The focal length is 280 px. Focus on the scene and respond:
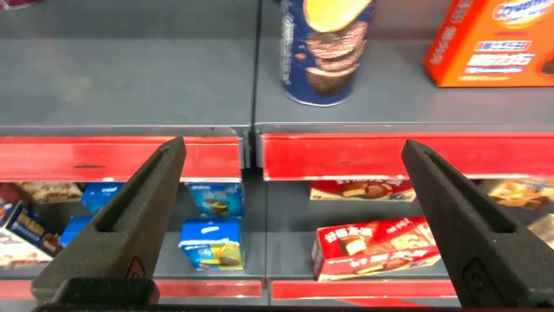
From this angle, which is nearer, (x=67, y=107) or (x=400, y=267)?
(x=67, y=107)

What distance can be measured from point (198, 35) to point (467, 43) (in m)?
0.258

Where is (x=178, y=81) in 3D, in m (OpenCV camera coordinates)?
(-0.092, -0.069, 0.266)

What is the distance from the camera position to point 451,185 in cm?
9.4

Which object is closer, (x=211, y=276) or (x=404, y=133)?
(x=404, y=133)

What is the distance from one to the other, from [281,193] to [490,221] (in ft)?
1.897

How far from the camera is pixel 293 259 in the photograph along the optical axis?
0.565 m

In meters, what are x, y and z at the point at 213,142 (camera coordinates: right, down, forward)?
(-0.051, -0.010, 0.231)

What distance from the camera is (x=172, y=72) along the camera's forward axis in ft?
0.903

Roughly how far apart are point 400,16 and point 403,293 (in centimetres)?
50.4

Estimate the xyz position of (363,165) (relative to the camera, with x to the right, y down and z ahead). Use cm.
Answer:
(7.5, 0.8, 24.1)

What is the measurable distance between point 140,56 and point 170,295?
1.518 feet

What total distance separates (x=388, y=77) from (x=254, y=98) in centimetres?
13.1

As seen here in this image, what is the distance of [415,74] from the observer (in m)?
0.273

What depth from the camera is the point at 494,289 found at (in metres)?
0.071

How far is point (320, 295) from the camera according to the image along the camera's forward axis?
0.558m

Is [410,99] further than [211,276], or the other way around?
[211,276]

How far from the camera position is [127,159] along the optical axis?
23.6 centimetres

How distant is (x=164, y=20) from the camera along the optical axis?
33.3 cm

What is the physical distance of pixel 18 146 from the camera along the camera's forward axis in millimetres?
228

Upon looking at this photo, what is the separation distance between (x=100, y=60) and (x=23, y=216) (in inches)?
13.86
